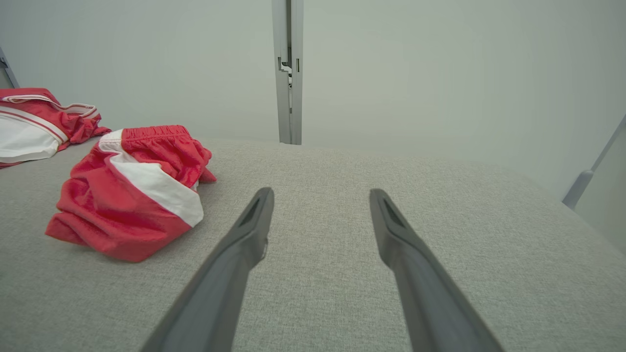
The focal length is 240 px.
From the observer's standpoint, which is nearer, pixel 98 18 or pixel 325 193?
pixel 325 193

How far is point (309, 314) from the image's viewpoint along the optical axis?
19.7 cm

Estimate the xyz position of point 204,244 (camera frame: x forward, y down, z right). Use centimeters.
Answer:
(24.9, 7.3, -11.2)

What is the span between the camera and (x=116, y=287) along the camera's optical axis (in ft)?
0.685

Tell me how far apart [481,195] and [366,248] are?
0.726ft

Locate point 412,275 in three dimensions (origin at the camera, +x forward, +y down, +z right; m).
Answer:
(0.068, 0.029, 0.028)

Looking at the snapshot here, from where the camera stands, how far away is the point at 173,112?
0.803 m

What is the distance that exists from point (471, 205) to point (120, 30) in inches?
38.81

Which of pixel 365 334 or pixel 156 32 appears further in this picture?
pixel 156 32

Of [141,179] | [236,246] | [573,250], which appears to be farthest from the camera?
[573,250]

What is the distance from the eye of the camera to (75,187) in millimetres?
229

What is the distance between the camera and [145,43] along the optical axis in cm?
70.2

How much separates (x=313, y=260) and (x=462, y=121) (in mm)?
684

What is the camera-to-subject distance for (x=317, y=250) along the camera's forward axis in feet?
0.814

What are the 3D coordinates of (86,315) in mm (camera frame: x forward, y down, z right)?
(189, 116, -187)

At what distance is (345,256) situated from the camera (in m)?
0.243

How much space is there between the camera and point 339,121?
755mm

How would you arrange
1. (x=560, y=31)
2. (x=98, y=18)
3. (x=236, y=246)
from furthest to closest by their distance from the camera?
(x=98, y=18) → (x=560, y=31) → (x=236, y=246)

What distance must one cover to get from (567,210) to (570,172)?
595mm

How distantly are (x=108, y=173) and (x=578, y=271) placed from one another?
0.486 metres

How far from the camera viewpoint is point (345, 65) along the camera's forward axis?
67.3cm

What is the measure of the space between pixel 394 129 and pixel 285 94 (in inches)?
13.81

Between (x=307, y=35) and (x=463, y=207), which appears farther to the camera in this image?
(x=307, y=35)
